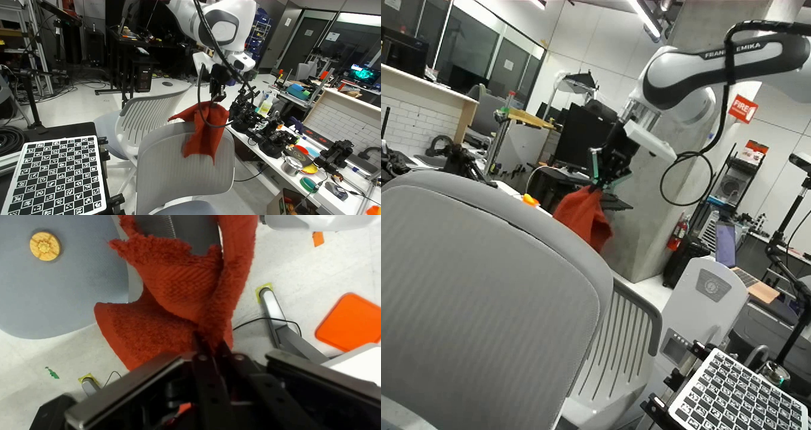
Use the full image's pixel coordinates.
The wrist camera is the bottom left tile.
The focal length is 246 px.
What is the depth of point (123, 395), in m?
0.10
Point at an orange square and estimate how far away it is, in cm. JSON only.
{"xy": [350, 322], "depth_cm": 131.6}
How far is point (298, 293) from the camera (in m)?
1.23
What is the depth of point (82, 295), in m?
0.72
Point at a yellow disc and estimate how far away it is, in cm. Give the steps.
Pixel: (45, 245)
Opposite edges: (30, 246), (60, 246)
Apparent size = 60 - 30 = 30 px
Physical size ≈ 7.6 cm
Distance from the camera = focal length · physical size / apparent size = 246 · 7.6 / 30 = 62.3 cm
